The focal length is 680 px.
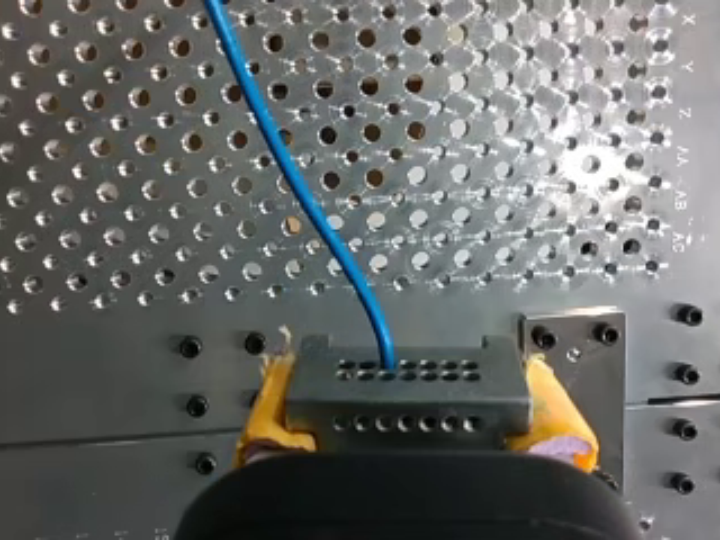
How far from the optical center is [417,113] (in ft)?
1.003

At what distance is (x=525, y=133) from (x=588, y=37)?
4.9 centimetres

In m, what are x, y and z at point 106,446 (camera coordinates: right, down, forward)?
(-0.124, 0.087, 0.340)

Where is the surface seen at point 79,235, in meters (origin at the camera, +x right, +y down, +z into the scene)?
(-0.127, -0.016, 0.318)

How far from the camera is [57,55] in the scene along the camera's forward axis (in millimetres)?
302

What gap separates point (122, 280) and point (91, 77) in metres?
0.091

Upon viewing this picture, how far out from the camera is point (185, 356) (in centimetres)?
32.5

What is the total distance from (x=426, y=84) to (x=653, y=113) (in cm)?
10.5

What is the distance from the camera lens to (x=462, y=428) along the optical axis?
10.7 centimetres

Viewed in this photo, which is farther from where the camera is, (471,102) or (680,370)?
(680,370)

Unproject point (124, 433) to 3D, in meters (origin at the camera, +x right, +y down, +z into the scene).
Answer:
(-0.115, 0.080, 0.339)

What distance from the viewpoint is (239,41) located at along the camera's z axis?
0.983 ft

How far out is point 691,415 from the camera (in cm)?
33.6

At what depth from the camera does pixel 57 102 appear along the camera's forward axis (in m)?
0.307

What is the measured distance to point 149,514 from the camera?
13.69 inches

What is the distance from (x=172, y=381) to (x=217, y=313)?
0.041m

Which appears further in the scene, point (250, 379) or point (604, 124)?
point (250, 379)

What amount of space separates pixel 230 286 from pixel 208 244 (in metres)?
0.022

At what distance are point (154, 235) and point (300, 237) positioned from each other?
2.65 inches

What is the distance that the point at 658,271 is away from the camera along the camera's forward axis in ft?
1.052

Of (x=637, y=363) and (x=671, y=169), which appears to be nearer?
(x=671, y=169)
